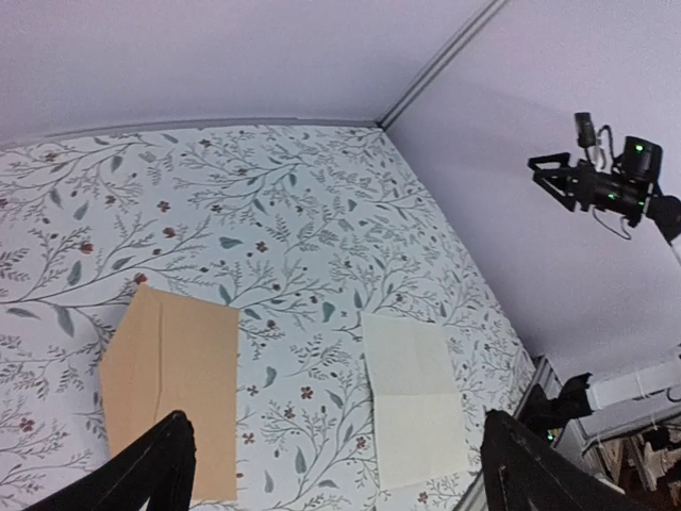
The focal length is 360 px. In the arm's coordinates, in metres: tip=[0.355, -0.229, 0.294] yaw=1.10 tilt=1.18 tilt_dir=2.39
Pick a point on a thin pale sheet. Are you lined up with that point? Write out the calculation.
Thin pale sheet: pixel (419, 430)
Where the gripper would land if it went straight down: (171, 455)
Gap right in the image ≈ 0.329 m
Gap up in the image ≈ 0.061 m
Image right, in the arm's axes = (cos(yaw), sin(yaw)) = (cos(1.10), sin(1.10)) = (0.454, 0.891)
Image up, in the arm's axes = (-sin(yaw), cos(yaw)) = (-0.891, 0.454)
Move = gap right · image right + gap up · image up = 0.329 · (0.454, 0.891) + 0.061 · (-0.891, 0.454) = (0.095, 0.321) m
Goal = tip + move = (0.355, -0.229) + (0.095, 0.321) = (0.450, 0.092) m
Distance to move = √(0.095² + 0.321²) = 0.335 m
Lined up (within 0.02 m)? 0.335 ≥ 0.02, so no
